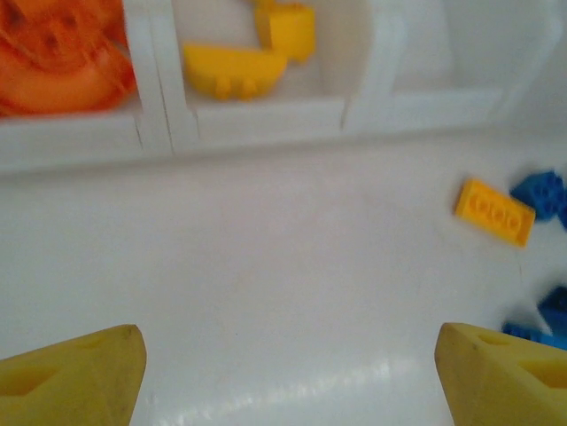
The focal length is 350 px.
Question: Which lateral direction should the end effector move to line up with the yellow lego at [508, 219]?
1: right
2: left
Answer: 1: right

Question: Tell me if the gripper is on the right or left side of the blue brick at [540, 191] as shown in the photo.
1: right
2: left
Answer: 2: left

